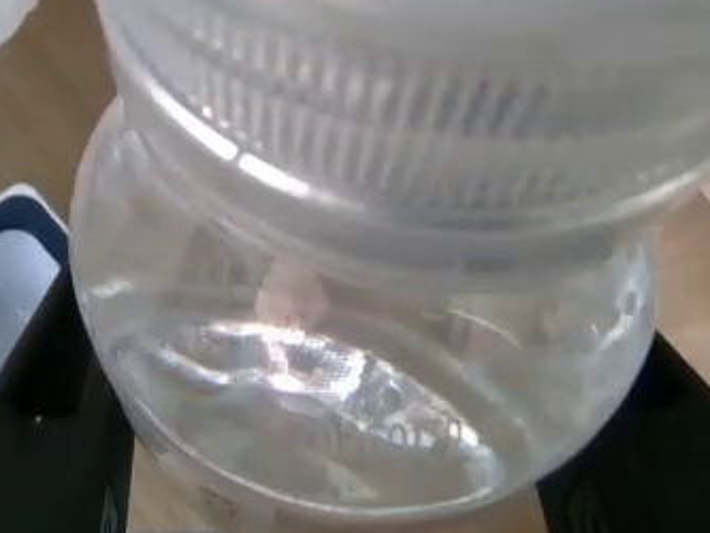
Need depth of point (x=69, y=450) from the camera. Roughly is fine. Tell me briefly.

Somewhere near 73 mm.

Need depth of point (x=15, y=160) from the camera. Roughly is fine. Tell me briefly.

Somewhere near 369 mm.

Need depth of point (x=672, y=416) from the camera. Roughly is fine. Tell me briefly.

Somewhere near 85 mm.

